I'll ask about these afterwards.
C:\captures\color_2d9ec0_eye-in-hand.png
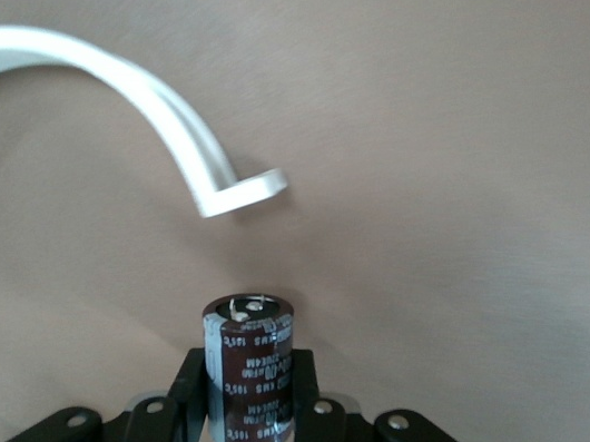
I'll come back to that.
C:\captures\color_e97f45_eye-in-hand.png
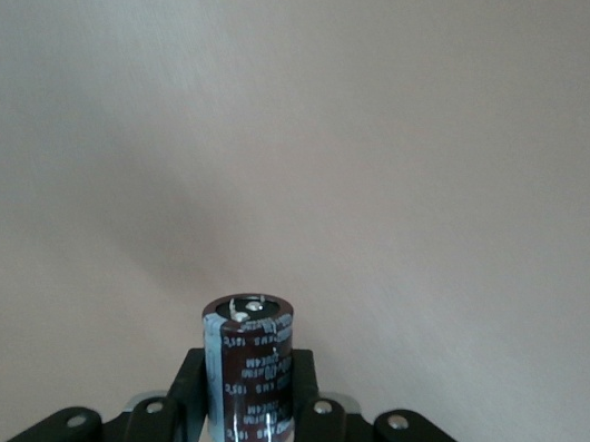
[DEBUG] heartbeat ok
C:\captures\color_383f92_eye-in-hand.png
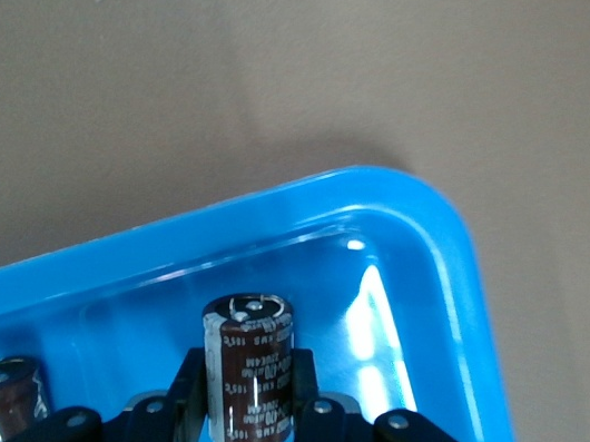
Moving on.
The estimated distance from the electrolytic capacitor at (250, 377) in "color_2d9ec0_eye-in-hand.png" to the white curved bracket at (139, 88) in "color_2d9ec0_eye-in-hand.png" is 10.2 centimetres.
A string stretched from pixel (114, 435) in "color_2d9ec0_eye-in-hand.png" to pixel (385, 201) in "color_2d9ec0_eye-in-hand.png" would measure 11.9 centimetres.
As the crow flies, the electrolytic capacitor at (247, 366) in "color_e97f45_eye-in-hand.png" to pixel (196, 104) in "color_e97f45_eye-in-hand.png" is 15.3 centimetres.
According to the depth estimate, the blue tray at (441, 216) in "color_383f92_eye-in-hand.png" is 12.9 centimetres from the camera.
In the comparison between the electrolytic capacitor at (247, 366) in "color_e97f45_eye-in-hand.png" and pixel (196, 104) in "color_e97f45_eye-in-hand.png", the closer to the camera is the electrolytic capacitor at (247, 366) in "color_e97f45_eye-in-hand.png".
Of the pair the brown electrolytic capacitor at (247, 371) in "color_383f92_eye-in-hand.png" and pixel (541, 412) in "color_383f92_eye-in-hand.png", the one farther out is pixel (541, 412) in "color_383f92_eye-in-hand.png".
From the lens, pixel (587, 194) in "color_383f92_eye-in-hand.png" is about 16.8 centimetres away.
